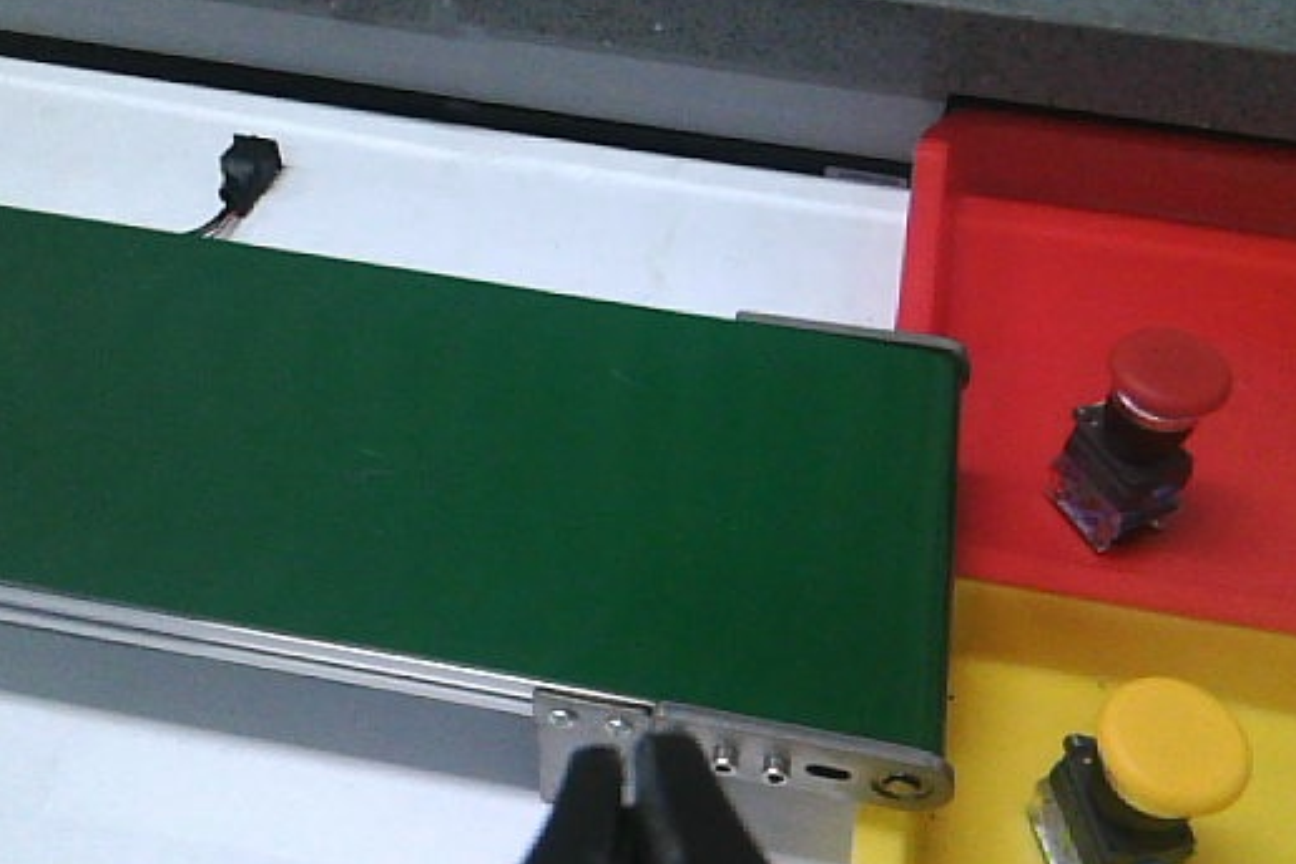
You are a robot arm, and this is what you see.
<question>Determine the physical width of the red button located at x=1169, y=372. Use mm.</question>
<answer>35</answer>
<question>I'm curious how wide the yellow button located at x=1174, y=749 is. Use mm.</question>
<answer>37</answer>
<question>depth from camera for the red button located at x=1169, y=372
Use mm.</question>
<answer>395</answer>
